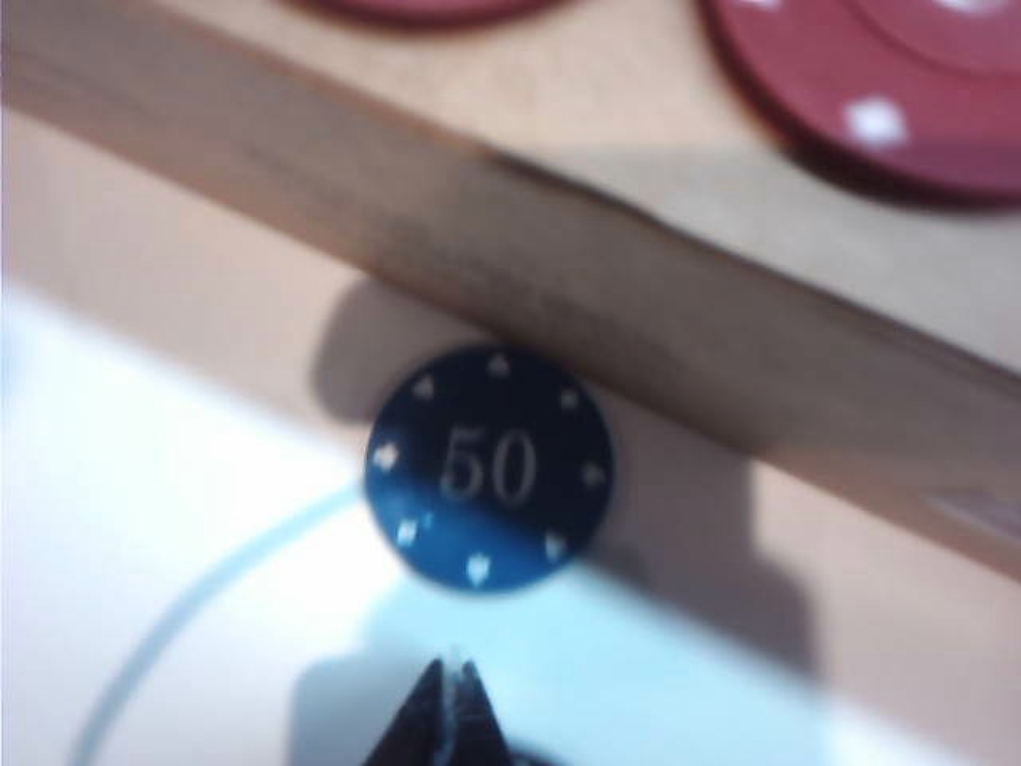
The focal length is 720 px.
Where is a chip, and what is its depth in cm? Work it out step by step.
Position in the image: (490, 455)
Opposite edges: (378, 523), (598, 414)
Size in pixels = sqrt((598 - 378)**2 + (523 - 414)**2) = 246 px
Actual size ~ 3.9 cm
Distance = focal length * actual size / size in pixels = 720 * 3.9 / 246 = 11.4 cm
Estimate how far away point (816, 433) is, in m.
0.083
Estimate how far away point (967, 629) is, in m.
0.109
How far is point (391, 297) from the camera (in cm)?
12.0
